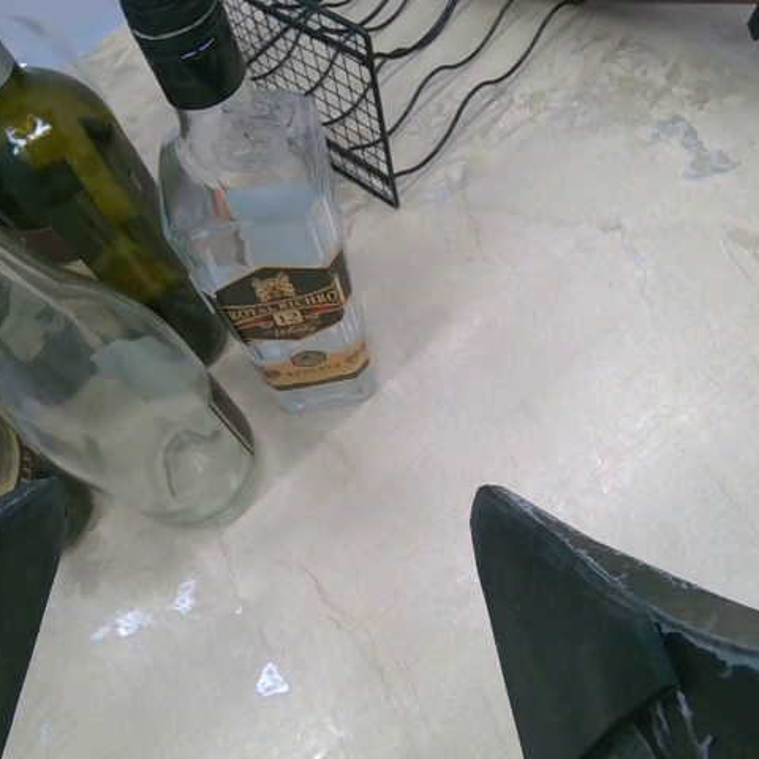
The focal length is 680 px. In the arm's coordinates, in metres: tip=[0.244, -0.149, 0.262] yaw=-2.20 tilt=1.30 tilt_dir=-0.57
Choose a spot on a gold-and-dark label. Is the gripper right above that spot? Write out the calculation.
Gold-and-dark label: pixel (280, 304)
Where the gripper would land: (390, 624)
Error right in the image: about -0.027 m
Error up in the image: about 0.122 m
Image right, in the arm's axes = (cos(yaw), sin(yaw)) = (cos(-2.20), sin(-2.20)) = (-0.589, -0.808)
Image up, in the arm's axes = (-sin(yaw), cos(yaw)) = (0.808, -0.589)
Move = error right * image right + error up * image up = -0.027 * (-0.589, -0.808) + 0.122 * (0.808, -0.589) = (0.114, -0.050) m
Target = tip + move = (0.244, -0.149) + (0.114, -0.050) = (0.358, -0.199) m
Length of the move = sqrt(0.114^2 + (-0.050)^2) = 0.124 m
Lined up (within 0.02 m)? 0.124 >= 0.02, so no
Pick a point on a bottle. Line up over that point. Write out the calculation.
Bottle: pixel (244, 174)
Where the gripper would land: (390, 624)
Error right in the image: about -0.023 m
Error up in the image: about 0.132 m
Image right, in the arm's axes = (cos(yaw), sin(yaw)) = (cos(-2.20), sin(-2.20)) = (-0.589, -0.808)
Image up, in the arm's axes = (-sin(yaw), cos(yaw)) = (0.808, -0.589)
Move = error right * image right + error up * image up = -0.023 * (-0.589, -0.808) + 0.132 * (0.808, -0.589) = (0.120, -0.059) m
Target = tip + move = (0.244, -0.149) + (0.120, -0.059) = (0.364, -0.208) m
Length of the move = sqrt(0.120^2 + (-0.059)^2) = 0.134 m
Lined up before the move (within 0.02 m)? 0.134 >= 0.02, so no
